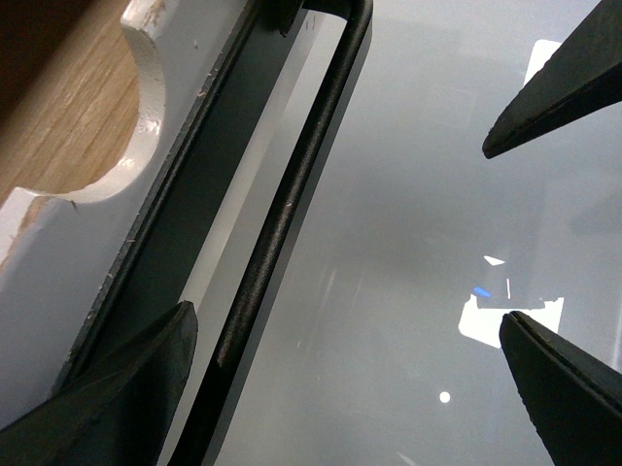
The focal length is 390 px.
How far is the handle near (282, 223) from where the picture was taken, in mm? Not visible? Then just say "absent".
~96 mm

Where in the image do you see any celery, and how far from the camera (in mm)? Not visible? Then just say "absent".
absent

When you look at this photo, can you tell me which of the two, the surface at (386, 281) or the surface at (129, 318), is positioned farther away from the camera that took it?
the surface at (386, 281)

